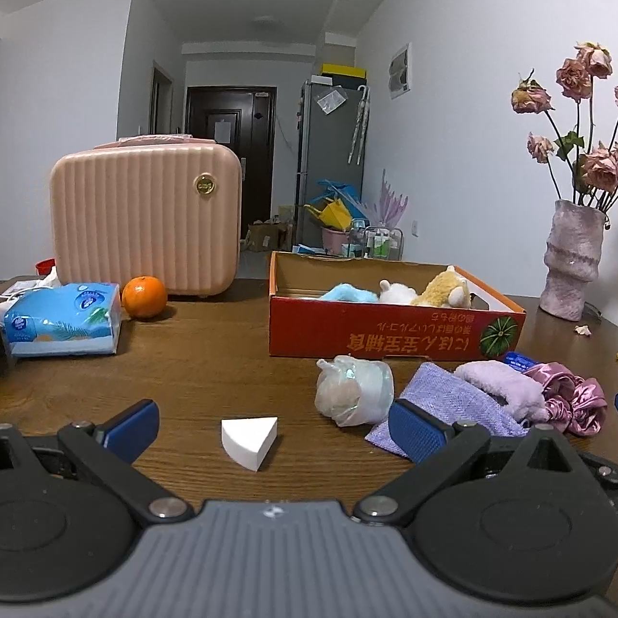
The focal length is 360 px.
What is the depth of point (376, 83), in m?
2.385
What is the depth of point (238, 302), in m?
0.548
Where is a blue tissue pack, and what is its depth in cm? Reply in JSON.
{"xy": [62, 319], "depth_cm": 34.3}
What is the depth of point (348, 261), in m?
0.581
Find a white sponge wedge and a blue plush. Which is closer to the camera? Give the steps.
White sponge wedge: pixel (250, 440), depth ≈ 24.1 cm
Blue plush: pixel (347, 294), depth ≈ 37.0 cm
Depths: 24.1 < 37.0
Closer to the camera: white sponge wedge
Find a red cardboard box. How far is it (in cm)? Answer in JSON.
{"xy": [373, 336], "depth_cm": 38.5}
